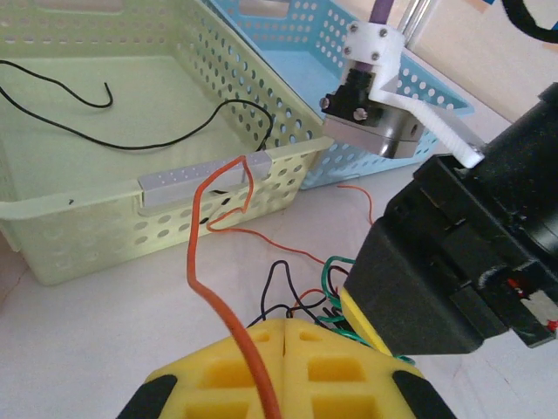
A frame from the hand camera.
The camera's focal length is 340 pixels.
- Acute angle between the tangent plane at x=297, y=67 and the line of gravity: 89°
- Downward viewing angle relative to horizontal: 45°
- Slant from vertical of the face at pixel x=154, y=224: 6°
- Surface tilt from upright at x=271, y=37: 10°
